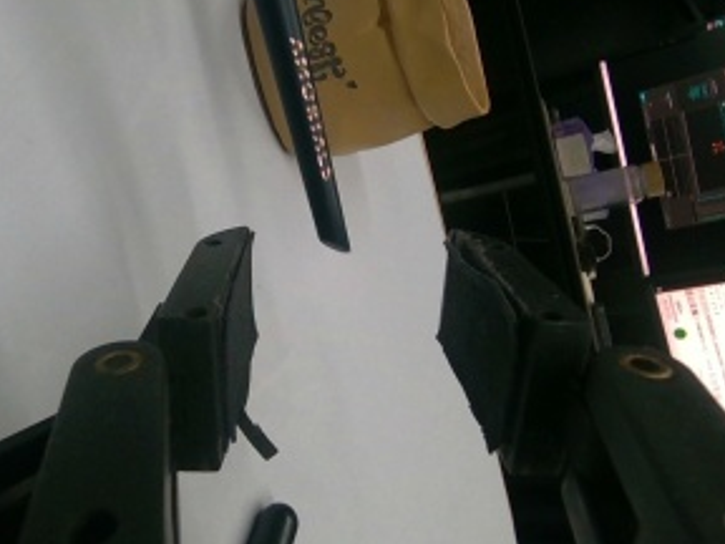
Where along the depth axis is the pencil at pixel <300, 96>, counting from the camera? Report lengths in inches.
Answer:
~3.6 inches
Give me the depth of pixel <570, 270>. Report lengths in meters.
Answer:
~1.103 meters
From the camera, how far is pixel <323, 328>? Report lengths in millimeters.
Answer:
~228 millimeters
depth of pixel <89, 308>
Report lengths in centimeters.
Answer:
~12.3 centimeters
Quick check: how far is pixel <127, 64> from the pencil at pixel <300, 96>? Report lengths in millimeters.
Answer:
~87 millimeters
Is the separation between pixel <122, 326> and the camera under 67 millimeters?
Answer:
no
